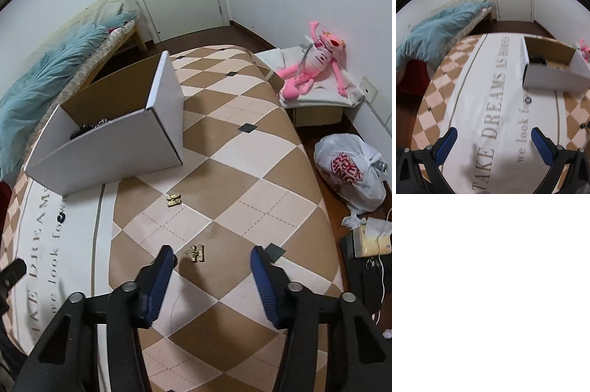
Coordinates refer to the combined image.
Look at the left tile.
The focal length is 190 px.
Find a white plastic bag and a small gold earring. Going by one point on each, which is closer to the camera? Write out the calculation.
White plastic bag: at (351, 171), depth ≈ 40.5 cm
Small gold earring: at (196, 253), depth ≈ 13.6 cm
Comparison: 13.6 < 40.5
Answer: small gold earring
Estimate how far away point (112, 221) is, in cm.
16.3
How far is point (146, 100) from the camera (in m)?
0.217
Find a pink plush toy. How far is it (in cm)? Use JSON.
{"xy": [314, 66], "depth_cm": 50.6}
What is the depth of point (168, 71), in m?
0.156
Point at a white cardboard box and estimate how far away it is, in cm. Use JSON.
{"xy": [106, 147], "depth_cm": 13.4}
